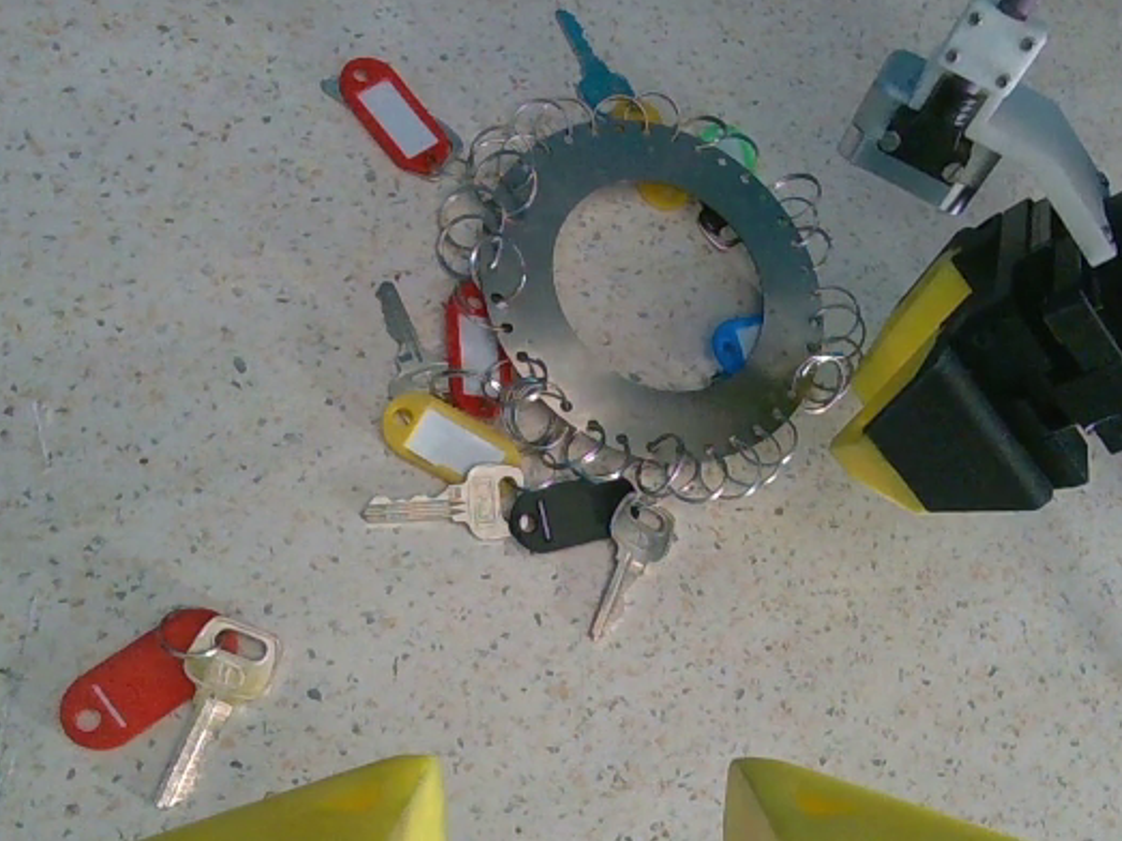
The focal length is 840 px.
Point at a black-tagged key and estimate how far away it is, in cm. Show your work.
Location: (569, 515)
Endpoints: (508, 526), (618, 505)
Span in the image = √((618 - 508)² + (526 - 505)²) = 112 px
Actual span ≈ 3.9 cm
Distance = focal length · actual span / span in the image = 840 · 3.9 / 112 = 29.2 cm
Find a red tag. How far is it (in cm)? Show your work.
Location: (391, 112)
Endpoints: (348, 63), (439, 169)
Span in the image = √((439 - 348)² + (169 - 63)²) = 140 px
Actual span ≈ 5.0 cm
Distance = focal length · actual span / span in the image = 840 · 5.0 / 140 = 30.0 cm
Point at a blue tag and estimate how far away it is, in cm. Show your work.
Location: (739, 344)
Endpoints: (736, 318), (736, 372)
Span in the image = 372 - 318 = 54 px
Actual span ≈ 2.1 cm
Distance = focal length · actual span / span in the image = 840 · 2.1 / 54 = 32.7 cm
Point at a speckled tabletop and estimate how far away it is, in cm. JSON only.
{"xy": [1002, 687], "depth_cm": 32.9}
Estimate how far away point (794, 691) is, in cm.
29.8
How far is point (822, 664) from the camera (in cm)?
30.5
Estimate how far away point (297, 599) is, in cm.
25.1
